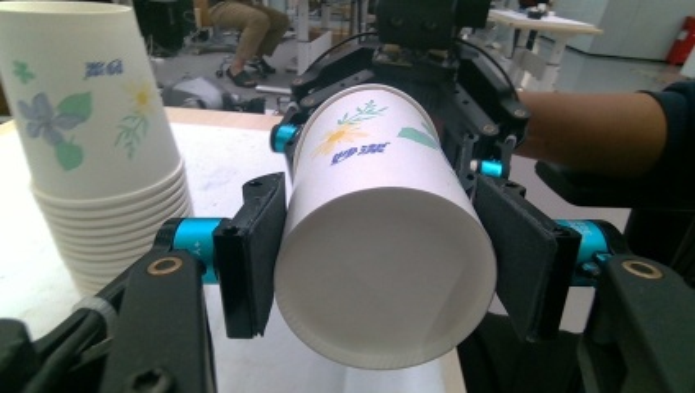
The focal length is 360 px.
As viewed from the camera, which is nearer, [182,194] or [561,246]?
[561,246]

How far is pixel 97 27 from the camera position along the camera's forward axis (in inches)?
5.73

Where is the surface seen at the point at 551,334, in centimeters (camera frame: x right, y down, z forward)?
(4.6, 3.1, 7.9)

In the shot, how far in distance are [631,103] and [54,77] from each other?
403 millimetres

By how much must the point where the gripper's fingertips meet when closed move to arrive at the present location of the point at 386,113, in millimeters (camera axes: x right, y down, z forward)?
(3, -36, 7)

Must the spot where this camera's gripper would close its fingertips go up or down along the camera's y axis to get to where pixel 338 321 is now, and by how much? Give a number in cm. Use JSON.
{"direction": "down", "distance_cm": 2.3}

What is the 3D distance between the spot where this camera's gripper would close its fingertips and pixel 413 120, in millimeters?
40

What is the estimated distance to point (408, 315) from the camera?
0.285 feet

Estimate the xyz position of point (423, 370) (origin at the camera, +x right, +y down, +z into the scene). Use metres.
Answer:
(0.046, 0.106, 0.215)

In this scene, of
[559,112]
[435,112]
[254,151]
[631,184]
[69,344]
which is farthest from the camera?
[254,151]

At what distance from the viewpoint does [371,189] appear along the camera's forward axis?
77mm

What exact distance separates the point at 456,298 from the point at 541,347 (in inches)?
13.32

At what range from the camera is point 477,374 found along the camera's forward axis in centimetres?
32.9

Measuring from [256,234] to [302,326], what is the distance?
2.7 cm

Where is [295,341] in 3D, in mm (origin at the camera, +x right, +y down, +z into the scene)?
(-33, 92, 226)

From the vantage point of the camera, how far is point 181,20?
11.784 feet

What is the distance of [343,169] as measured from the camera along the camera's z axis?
0.286 feet

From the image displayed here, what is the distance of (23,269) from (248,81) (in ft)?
9.329

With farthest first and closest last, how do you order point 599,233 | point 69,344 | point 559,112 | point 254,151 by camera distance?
point 254,151, point 559,112, point 599,233, point 69,344

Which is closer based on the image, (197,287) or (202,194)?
(197,287)

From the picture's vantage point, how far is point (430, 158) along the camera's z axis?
94mm

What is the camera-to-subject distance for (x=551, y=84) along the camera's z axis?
2.588 metres

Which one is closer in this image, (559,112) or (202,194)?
(559,112)

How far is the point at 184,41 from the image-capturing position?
363.9cm

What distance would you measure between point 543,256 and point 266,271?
0.201 feet

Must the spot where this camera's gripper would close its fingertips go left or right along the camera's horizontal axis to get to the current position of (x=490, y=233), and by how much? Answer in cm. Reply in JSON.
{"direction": "right", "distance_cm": 2.9}

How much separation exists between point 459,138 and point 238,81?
2910 mm
